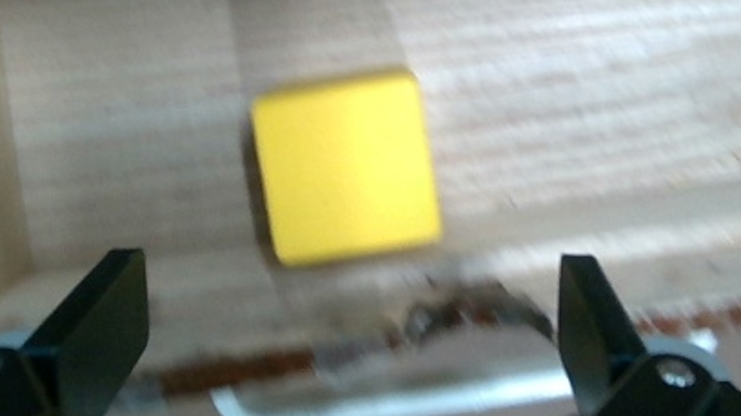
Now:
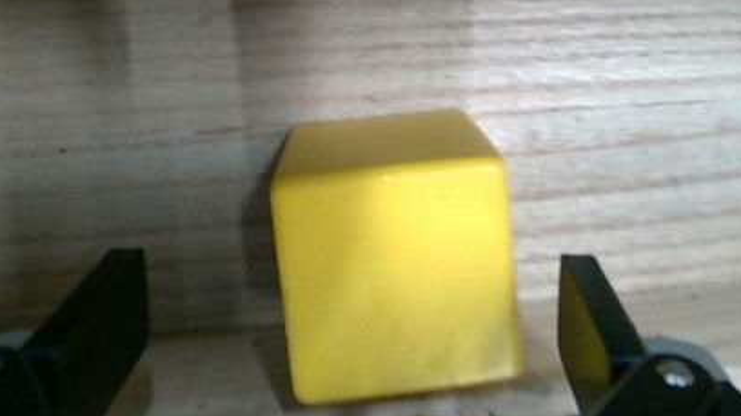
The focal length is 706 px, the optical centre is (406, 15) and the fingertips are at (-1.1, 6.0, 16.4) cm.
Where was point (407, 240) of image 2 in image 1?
[352, 140]
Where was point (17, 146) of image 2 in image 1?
[74, 108]
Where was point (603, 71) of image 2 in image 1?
[513, 27]
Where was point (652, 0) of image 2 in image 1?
out of view
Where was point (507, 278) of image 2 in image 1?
[428, 165]
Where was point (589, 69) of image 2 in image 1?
[501, 26]
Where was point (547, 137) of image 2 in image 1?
[473, 80]
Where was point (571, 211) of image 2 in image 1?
[497, 139]
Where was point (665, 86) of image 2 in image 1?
[563, 36]
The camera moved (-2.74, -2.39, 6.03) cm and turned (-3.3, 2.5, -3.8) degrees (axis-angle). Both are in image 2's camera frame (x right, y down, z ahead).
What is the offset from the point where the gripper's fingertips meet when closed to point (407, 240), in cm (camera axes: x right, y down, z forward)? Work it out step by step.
Match in image 1: (352, 140)
Lens distortion: small
Without the rotation = (352, 140) rotated by (3.3, -2.5, 3.8) degrees = (315, 94)
Shift in y = 94 - 240 = -146 px
Pixels from centre = 94 - 15 = 79 px
Depth = (focal length × move down - pixels from centre × move ahead) / shift = (706 × (-2.39) - 79 × 6.03) / (-146) = (-1687.34 - 476.37) / (-146) = -2163.71 / (-146) = 14.8 cm
Right of the camera = (x - centre x) × depth / focal length = (407 - 406) × 14.8 / 706 = 0.0 cm
Down from the camera = (y - centre y) × depth / focal length = (240 - 15) × 14.8 / 706 = 4.7 cm
From the fingertips = (right, down, depth) - fingertips = (0.0, 4.7, 14.8) - (-1.1, 6.0, 16.4) = (1.1, -1.3, -1.6) cm
Between the fingers? maybe
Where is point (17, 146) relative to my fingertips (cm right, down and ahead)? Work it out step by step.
Match in image 1: (74, 108)
Lens distortion: small
Without the rotation = (74, 108) rotated by (3.3, -2.5, 3.8) degrees = (33, 45)
Shift in y = 45 - 146 = -101 px
Pixels from centre = 45 - 15 = 30 px
Depth = (focal length × move down - pixels from centre × move ahead) / shift = (706 × (-2.39) - 30 × 6.03) / (-101) = (-1687.34 - 180.9) / (-101) = -1868.24 / (-101) = 18.5 cm
Right of the camera = (x - centre x) × depth / focal length = (17 - 406) × 18.5 / 706 = -10.2 cm
Down from the camera = (y - centre y) × depth / focal length = (146 - 15) × 18.5 / 706 = 3.4 cm
From the fingertips = (right, down, depth) - fingertips = (-10.2, 3.4, 18.5) - (-1.1, 6.0, 16.4) = (-9.1, -2.6, 2.1) cm
Between the fingers? no
